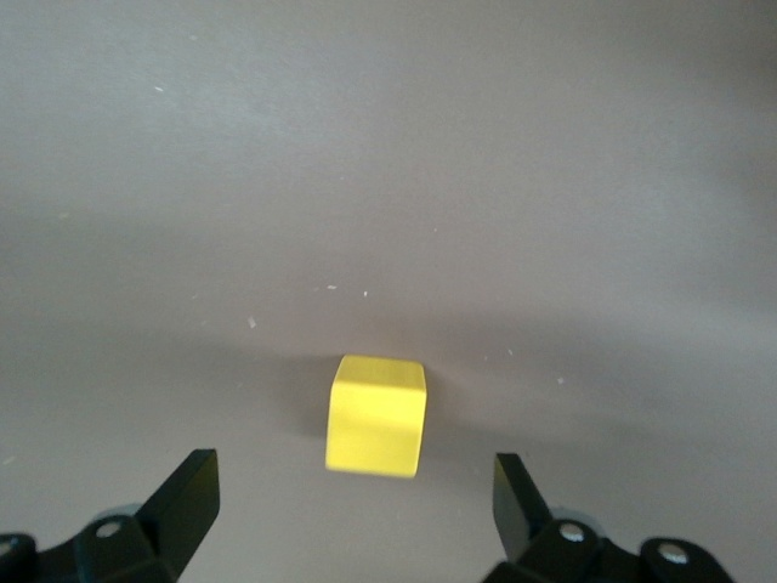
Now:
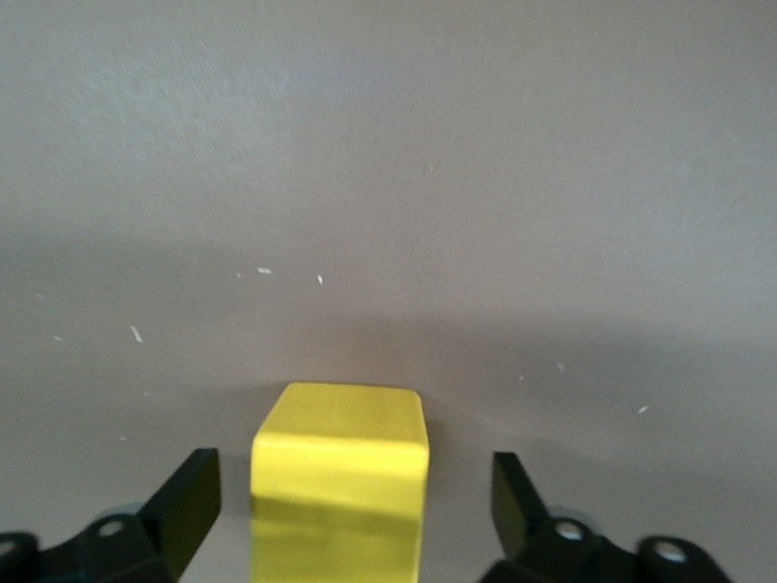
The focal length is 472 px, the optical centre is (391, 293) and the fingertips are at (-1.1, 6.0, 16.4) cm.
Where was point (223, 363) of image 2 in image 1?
[304, 342]
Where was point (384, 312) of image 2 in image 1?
[404, 314]
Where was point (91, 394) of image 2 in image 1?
[222, 358]
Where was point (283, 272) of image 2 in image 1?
[343, 289]
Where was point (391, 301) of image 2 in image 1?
[409, 307]
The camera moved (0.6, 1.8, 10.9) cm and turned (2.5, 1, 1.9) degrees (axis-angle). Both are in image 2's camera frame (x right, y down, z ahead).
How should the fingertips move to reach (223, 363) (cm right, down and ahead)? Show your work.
Match in image 1: (304, 342)
Lens distortion: small
With the camera's turn undone = (304, 342) rotated by (-2.5, -1, -1.9) degrees = (297, 366)
Disparity in x = 297 − 223 = 74 px
Pixels from centre = 297 − 391 = -94 px
Depth = (focal length × move right − pixels from centre × move ahead) ÷ disparity = (472 × 0.6 − (-94) × 10.9) ÷ 74 = (283.2 − (-1024.6)) ÷ 74 = 1307.8 ÷ 74 = 17.7 cm
Right of the camera = (x − centre x) × depth ÷ focal length = (223 − 391) × 17.7 ÷ 472 = -6.3 cm
Down from the camera = (y − centre y) × depth ÷ focal length = (363 − 293) × 17.7 ÷ 472 = 2.6 cm
Offset = (right, down, depth) − fingertips = (-6.3, 2.6, 17.7) − (-1.1, 6.0, 16.4) = (-5.2, -3.4, 1.3) cm
Between the fingers? no
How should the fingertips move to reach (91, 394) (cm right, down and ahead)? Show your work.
Match in image 1: (222, 358)
Lens distortion: small
With the camera's turn undone = (222, 358) rotated by (-2.5, -1, -1.9) degrees = (214, 385)
Disparity in x = 214 − 91 = 123 px
Pixels from centre = 214 − 391 = -177 px
Depth = (focal length × move right − pixels from centre × move ahead) ÷ disparity = (472 × 0.6 − (-177) × 10.9) ÷ 123 = (283.2 − (-1929.3)) ÷ 123 = 2212.5 ÷ 123 = 18.0 cm
Right of the camera ≈ -11.6 cm
Down from the camera ≈ 3.9 cm
Offset = (right, down, depth) − fingertips = (-11.6, 3.9, 18.0) − (-1.1, 6.0, 16.4) = (-10.5, -2.1, 1.6) cm
Between the fingers? no
